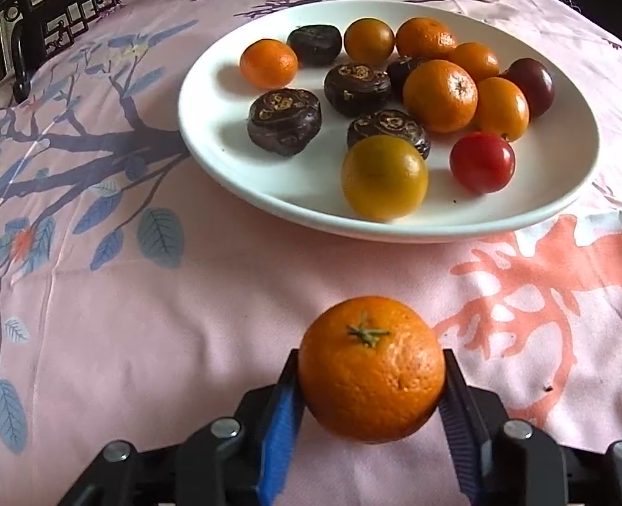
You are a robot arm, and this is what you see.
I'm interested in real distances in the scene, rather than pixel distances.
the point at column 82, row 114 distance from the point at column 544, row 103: 353 millimeters
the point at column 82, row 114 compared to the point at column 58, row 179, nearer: the point at column 58, row 179
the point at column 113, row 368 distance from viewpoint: 144 millimeters
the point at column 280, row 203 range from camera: 138 millimeters
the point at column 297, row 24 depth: 257 millimeters
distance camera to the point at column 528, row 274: 153 millimeters
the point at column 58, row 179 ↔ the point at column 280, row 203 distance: 193 millimeters
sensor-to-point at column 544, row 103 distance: 188 millimeters
